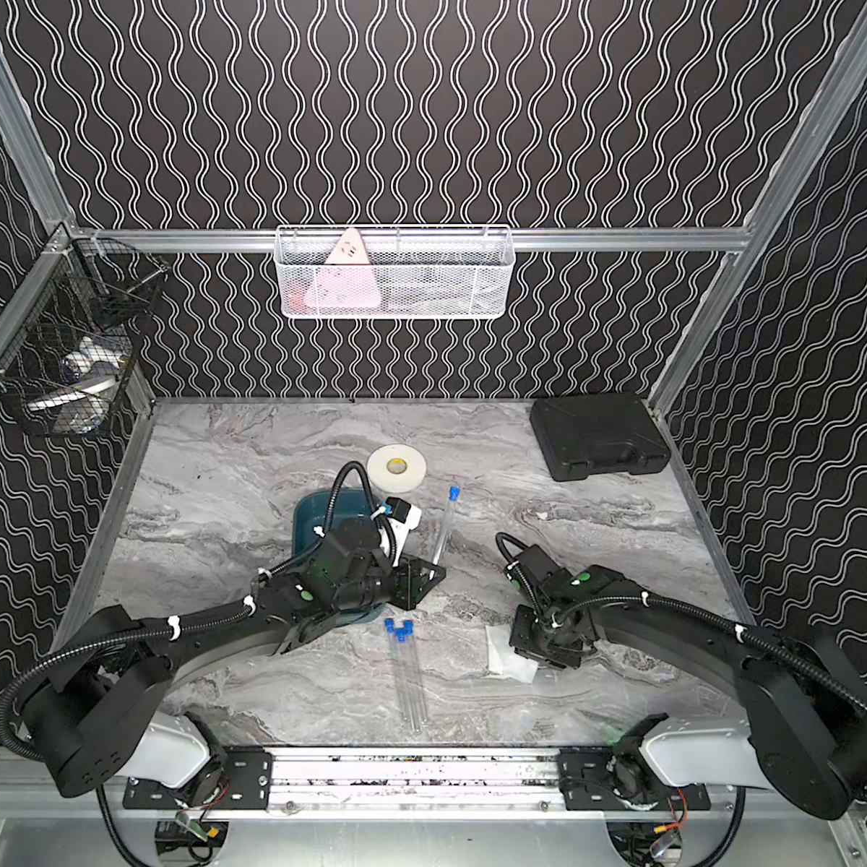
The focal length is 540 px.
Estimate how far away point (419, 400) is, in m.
1.258
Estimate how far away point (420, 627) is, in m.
0.903
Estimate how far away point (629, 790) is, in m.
0.676
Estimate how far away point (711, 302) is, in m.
1.034
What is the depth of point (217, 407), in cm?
122.7
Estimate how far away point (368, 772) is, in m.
0.776
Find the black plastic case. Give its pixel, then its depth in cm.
(581, 435), 111.0 cm
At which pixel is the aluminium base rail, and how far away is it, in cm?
(203, 779), 65.1 cm
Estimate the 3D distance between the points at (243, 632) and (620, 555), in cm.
73.9
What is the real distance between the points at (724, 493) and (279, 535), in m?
0.853
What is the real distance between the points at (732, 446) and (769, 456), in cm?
11.1
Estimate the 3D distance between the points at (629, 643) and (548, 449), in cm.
56.1
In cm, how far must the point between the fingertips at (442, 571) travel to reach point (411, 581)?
10.8
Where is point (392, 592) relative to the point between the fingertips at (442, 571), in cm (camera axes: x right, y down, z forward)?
-7.7, 1.1, -8.2
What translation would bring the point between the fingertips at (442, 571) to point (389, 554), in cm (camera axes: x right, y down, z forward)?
-8.2, -4.4, -10.2
